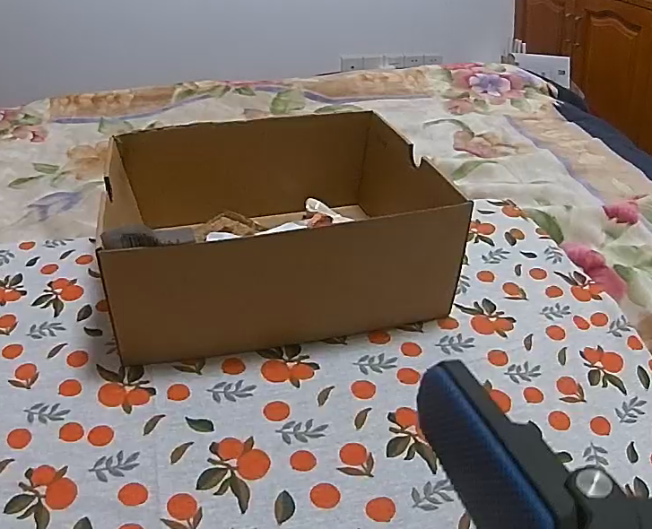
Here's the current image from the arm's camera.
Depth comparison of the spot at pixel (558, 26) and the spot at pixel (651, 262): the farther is the spot at pixel (558, 26).
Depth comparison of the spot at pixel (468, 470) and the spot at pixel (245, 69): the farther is the spot at pixel (245, 69).
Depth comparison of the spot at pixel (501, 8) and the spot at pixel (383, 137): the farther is the spot at pixel (501, 8).
